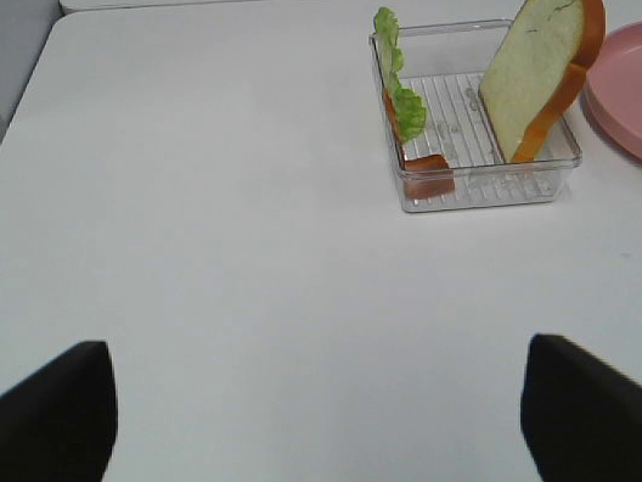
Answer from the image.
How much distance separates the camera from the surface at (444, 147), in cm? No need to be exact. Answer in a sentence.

The estimated depth of the surface at (444, 147) from the camera is 52 centimetres.

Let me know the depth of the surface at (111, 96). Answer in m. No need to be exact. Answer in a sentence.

Seen from the camera, the surface at (111, 96) lies at a depth of 0.58 metres.

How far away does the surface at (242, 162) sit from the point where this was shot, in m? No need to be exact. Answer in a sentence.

The camera sees the surface at (242, 162) at a depth of 0.51 metres.

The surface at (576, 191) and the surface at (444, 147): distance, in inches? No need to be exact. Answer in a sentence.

The vector from the surface at (576, 191) to the surface at (444, 147) has a length of 4 inches.

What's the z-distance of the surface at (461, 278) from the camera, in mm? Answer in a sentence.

The surface at (461, 278) has a depth from the camera of 432 millimetres.

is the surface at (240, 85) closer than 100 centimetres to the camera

yes

